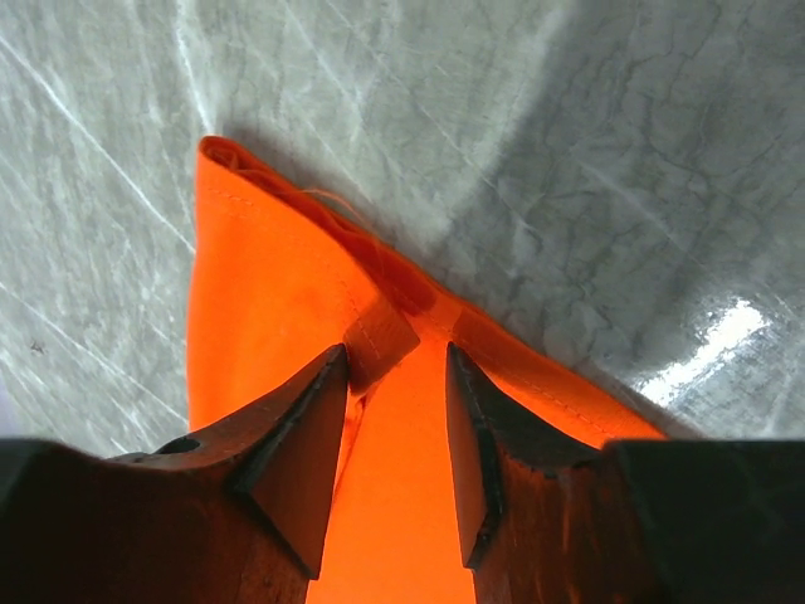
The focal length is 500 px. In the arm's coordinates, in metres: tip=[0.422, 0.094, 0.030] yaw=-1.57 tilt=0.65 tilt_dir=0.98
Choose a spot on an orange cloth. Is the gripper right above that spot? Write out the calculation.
Orange cloth: at (292, 282)
Going straight down, the gripper lands at: (395, 360)
Error right in the picture: about -0.046 m
Error up in the picture: about 0.011 m
Picture right, in the arm's axes = (cos(yaw), sin(yaw)) = (cos(-1.57), sin(-1.57)) = (0.001, -1.000)
Picture up, in the arm's axes = (-sin(yaw), cos(yaw)) = (1.000, 0.001)
Move = error right * picture right + error up * picture up = -0.046 * (0.001, -1.000) + 0.011 * (1.000, 0.001) = (0.011, 0.046) m
Target = tip + move = (0.422, 0.094) + (0.011, 0.046) = (0.433, 0.140) m
Length of the move = sqrt(0.011^2 + 0.046^2) = 0.047 m
Lined up (within 0.02 m)? 0.047 >= 0.02, so no
